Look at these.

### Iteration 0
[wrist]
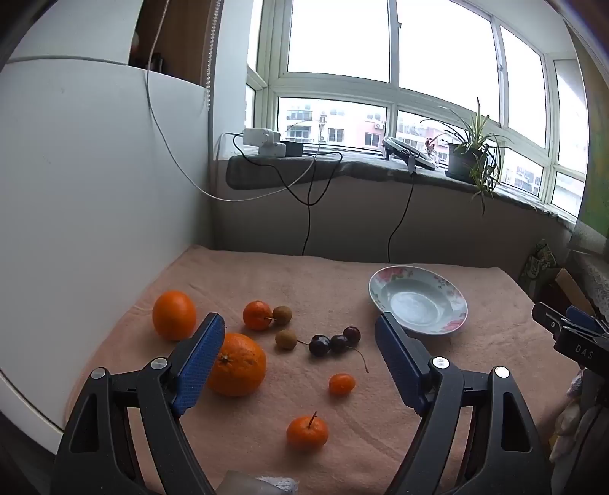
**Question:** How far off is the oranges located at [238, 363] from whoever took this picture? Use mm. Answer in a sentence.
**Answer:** The camera is 206 millimetres from the oranges located at [238, 363].


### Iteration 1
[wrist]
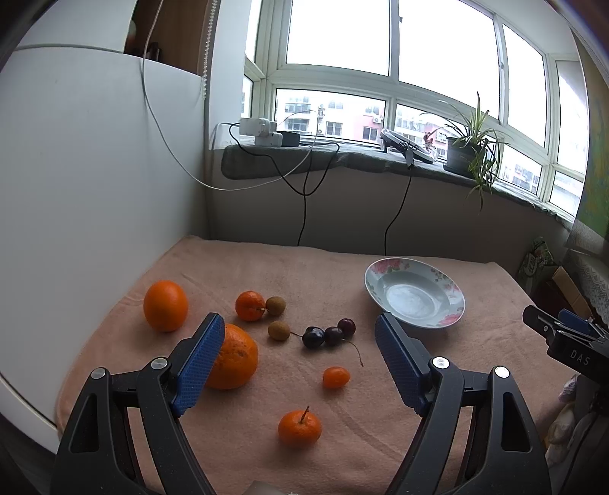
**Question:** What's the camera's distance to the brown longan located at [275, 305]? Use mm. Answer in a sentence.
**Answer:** I'd estimate 314 millimetres.

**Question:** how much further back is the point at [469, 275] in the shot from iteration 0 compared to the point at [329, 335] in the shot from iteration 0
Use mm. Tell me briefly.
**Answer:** 142 millimetres more distance.

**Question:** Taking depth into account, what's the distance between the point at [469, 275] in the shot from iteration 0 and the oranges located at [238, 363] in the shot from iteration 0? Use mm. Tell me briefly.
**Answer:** Looks like 525 millimetres.


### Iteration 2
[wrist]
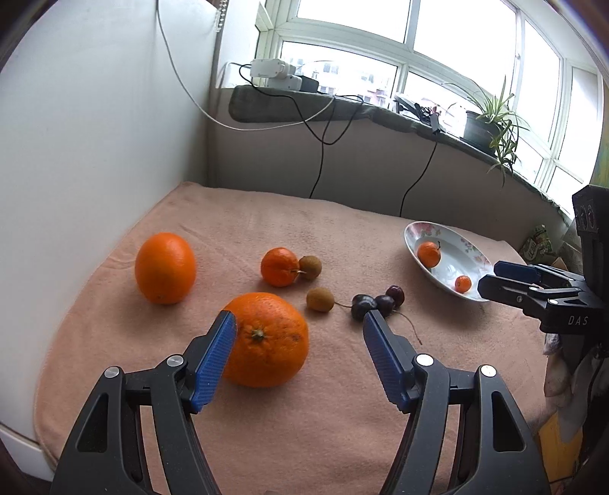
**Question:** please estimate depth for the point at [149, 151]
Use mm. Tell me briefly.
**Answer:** About 264 millimetres.

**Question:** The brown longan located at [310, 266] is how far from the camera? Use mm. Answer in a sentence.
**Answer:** I'd say 252 millimetres.


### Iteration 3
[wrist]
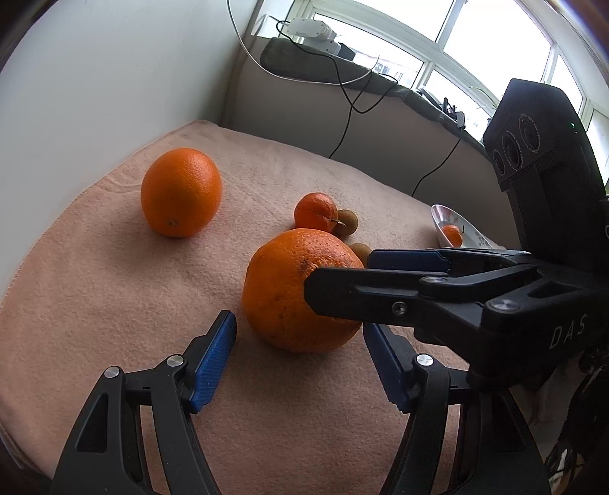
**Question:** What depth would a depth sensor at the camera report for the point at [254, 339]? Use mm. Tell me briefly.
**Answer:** Depth: 125 millimetres.

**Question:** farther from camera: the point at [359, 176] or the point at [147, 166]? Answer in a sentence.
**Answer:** The point at [359, 176] is the farther one.

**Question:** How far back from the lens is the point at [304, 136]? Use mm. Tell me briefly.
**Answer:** Estimated at 470 millimetres.

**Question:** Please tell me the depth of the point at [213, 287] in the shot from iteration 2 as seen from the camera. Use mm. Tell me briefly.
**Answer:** Maybe 228 millimetres.

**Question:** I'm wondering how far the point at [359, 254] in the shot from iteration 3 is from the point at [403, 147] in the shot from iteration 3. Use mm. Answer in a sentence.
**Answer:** My estimate is 413 millimetres.

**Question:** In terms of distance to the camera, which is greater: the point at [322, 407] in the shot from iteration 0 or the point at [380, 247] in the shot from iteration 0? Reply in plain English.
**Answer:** Looks like the point at [380, 247] in the shot from iteration 0.

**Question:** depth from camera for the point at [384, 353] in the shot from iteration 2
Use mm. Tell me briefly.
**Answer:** About 85 millimetres.

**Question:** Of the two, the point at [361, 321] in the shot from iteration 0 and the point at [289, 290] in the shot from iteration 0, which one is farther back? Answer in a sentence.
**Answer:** The point at [289, 290] in the shot from iteration 0 is the more distant one.

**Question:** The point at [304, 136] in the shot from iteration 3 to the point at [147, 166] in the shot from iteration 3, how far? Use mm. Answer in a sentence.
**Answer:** I'd say 361 millimetres.

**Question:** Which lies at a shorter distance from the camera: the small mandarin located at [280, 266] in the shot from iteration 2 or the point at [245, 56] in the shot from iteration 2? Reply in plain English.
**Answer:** The small mandarin located at [280, 266] in the shot from iteration 2, by the look of it.

